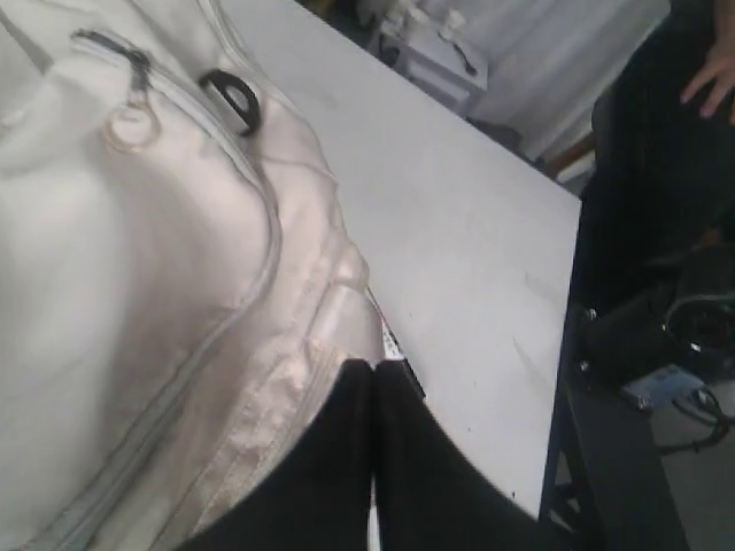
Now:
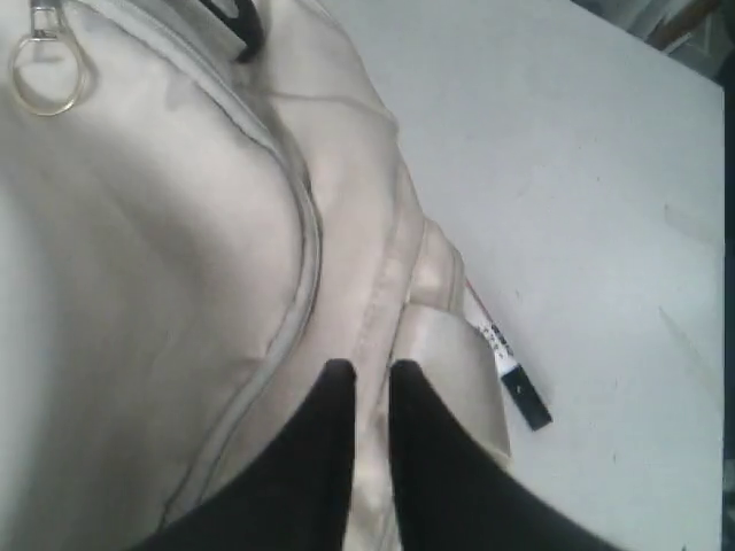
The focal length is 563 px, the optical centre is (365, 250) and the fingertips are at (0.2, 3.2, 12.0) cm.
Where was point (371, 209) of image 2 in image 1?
[315, 228]
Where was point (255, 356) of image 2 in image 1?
[231, 306]
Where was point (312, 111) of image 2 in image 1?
[285, 169]
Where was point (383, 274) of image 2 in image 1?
[318, 265]
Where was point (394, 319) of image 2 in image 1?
[322, 290]
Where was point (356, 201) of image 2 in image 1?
[306, 224]
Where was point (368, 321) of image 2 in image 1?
[305, 290]
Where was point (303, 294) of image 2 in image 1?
[266, 273]
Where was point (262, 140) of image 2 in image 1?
[253, 181]
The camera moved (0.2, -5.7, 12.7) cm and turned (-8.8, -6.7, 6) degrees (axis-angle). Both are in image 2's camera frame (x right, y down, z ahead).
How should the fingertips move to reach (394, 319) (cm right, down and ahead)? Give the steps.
Same point in image 1: (322, 290)
Lens distortion: small
Without the rotation = (322, 290) rotated by (8.8, 6.7, -6) degrees = (388, 204)
Disparity in y = 204 − 319 = -115 px
Pixels from centre = 204 − 250 = -46 px
Depth = (focal length × move down − pixels from centre × move ahead) ÷ disparity = (563 × (-5.7) − (-46) × 12.7) ÷ (-115) = (-3209.1 − (-584.2)) ÷ (-115) = -2624.9 ÷ (-115) = 22.8 cm
Right of the camera = (x − centre x) × depth ÷ focal length = (394 − 365) × 22.8 ÷ 563 = 1.2 cm
Down from the camera = (y − centre y) × depth ÷ focal length = (319 − 250) × 22.8 ÷ 563 = 2.8 cm
From the fingertips = (right, down, depth) − fingertips = (1.2, 2.8, 22.8) − (0.2, 3.2, 12.0) = (1.0, -0.4, 10.8) cm
Between the fingers? no
